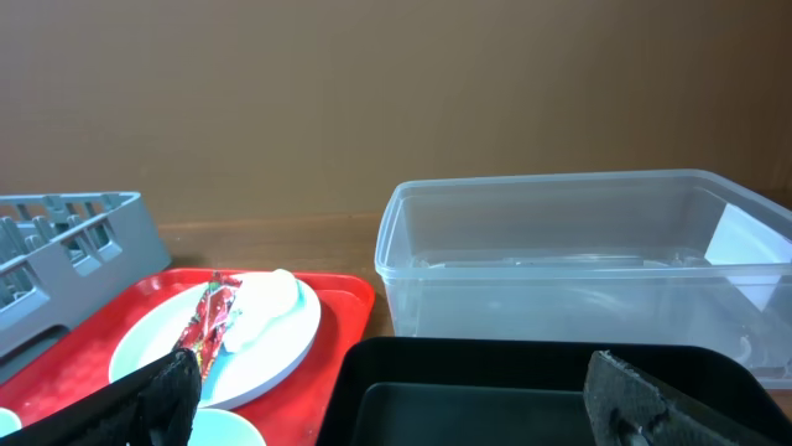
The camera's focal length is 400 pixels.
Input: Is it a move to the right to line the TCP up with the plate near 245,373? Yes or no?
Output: no
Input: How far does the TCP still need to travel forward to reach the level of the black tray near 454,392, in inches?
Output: about 6.2 inches
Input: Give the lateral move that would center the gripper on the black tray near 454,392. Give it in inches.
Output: right: 1.9 inches
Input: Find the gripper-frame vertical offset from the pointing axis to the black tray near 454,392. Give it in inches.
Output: down: 7.0 inches
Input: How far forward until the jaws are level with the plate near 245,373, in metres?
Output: about 0.185 metres
